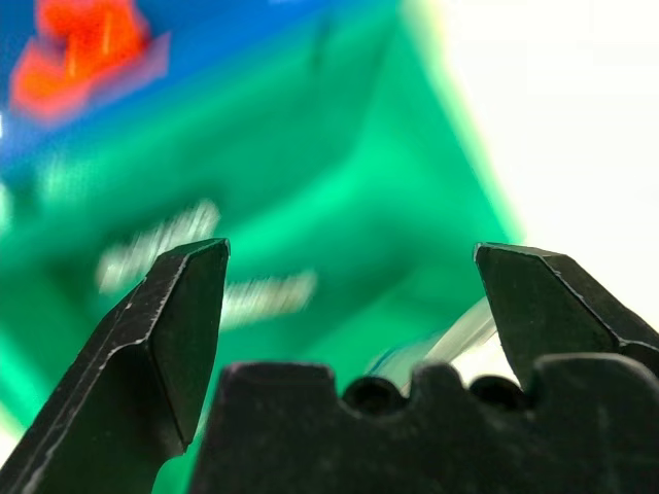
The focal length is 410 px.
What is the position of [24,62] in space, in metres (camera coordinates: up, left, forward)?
(0.068, 0.111, 0.149)

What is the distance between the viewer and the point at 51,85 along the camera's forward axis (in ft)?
0.48

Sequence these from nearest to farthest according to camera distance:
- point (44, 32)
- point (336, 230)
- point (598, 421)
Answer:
point (598, 421) → point (44, 32) → point (336, 230)

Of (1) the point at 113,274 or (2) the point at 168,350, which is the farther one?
(1) the point at 113,274

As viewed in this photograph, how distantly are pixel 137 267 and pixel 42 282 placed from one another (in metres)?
0.04

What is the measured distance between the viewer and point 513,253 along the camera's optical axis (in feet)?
0.28

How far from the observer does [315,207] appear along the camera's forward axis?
0.655ft

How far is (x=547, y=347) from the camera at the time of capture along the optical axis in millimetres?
75

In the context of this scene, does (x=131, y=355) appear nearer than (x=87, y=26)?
Yes

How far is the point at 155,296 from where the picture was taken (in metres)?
0.07

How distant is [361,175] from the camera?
198mm

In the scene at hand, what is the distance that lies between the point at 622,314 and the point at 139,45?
7.05 inches

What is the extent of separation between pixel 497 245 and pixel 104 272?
0.479 ft

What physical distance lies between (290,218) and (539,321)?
135 millimetres

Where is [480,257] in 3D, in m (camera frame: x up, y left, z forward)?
(-0.003, -0.038, 0.098)

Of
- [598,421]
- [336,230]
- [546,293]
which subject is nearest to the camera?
[598,421]

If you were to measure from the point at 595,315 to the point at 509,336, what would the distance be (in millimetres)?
27

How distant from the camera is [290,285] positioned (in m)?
0.20

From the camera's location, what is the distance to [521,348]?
0.276ft

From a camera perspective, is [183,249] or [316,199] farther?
[316,199]

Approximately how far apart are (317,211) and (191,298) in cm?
13.1

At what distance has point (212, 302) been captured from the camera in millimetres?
86

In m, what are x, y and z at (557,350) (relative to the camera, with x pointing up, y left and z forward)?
(-0.019, -0.042, 0.073)
